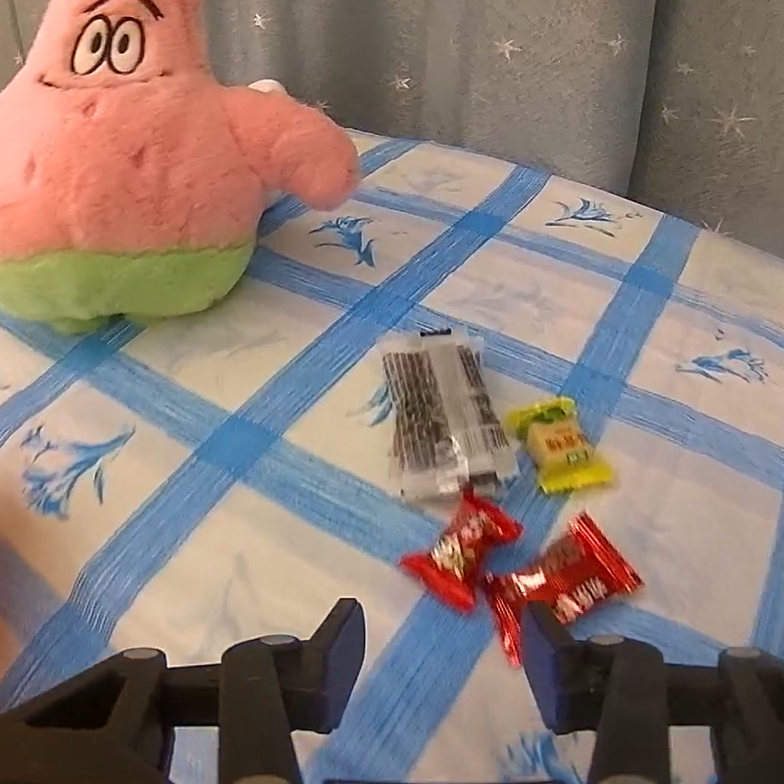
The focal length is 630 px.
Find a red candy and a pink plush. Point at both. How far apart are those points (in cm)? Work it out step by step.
Red candy: pixel (450, 571), depth ≈ 20.9 cm
Pink plush: pixel (114, 146), depth ≈ 21.3 cm
Offset across the image ≈ 22.0 cm
Depth offset = 21.3 − 20.9 = 0.4 cm
Straight-line distance = √(offset across the image² + depth offset²) = √(22.0² + 0.4²) = 22.0 cm
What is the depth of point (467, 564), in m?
0.210
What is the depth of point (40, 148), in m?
0.203
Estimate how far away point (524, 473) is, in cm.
25.3
